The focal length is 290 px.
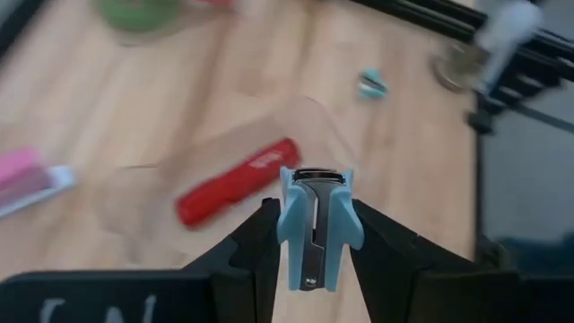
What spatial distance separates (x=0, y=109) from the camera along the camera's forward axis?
0.370m

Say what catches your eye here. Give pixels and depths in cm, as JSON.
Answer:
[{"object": "blue staple remover", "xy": [314, 224], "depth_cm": 10.1}]

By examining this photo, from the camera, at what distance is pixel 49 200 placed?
13.75 inches

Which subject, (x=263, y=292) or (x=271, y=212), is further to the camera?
(x=271, y=212)

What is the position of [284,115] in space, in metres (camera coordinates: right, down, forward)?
(-0.007, -0.076, 0.450)

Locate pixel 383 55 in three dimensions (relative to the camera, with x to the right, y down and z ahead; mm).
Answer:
(172, -200, 529)

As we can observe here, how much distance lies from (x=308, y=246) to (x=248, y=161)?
0.256 m

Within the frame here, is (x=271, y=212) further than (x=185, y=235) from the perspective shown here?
No

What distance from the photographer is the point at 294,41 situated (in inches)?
19.56

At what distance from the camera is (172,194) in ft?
1.249

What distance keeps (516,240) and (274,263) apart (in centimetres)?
50.2

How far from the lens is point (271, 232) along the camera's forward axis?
0.080 meters

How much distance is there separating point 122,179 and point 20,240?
4.84 inches

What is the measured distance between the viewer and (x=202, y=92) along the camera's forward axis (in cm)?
43.4

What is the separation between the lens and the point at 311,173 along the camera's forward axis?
4.18 inches

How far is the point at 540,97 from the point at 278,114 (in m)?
0.588

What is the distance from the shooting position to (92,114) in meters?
0.392

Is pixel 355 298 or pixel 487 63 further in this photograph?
pixel 487 63
